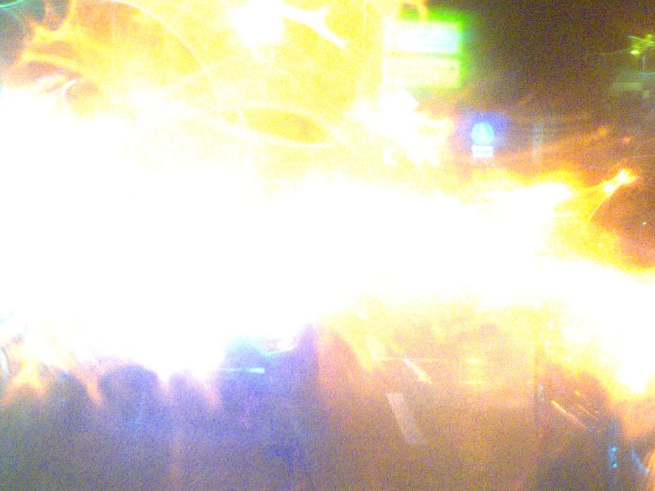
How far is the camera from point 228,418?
1434 cm

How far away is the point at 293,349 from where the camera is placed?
47.2 ft

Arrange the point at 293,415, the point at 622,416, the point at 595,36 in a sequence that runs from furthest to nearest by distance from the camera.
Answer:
the point at 595,36 > the point at 293,415 > the point at 622,416

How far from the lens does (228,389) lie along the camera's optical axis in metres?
14.4

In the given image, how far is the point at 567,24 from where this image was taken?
202ft

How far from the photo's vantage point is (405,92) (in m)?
61.9

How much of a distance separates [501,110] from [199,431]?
145 ft

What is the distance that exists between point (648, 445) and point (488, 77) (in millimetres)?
54129

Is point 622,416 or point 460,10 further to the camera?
point 460,10

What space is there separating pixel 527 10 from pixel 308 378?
48172mm

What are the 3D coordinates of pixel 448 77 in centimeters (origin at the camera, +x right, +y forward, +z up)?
(348, 6187, 483)

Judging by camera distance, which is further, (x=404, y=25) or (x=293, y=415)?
(x=404, y=25)

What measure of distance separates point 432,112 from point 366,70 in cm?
226

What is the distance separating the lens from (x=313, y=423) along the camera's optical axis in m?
14.4

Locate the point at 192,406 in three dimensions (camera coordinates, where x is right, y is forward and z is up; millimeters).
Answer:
(-904, 14326, -1071)

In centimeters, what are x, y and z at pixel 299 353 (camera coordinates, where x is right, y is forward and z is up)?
(-19, 1447, -73)

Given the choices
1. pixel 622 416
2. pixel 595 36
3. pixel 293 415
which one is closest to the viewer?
pixel 622 416

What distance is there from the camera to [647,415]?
817 cm

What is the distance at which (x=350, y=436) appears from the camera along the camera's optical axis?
14.3m

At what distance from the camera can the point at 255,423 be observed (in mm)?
14321

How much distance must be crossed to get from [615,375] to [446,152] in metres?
53.9

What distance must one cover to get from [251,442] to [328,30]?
157 ft

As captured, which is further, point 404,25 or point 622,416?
point 404,25
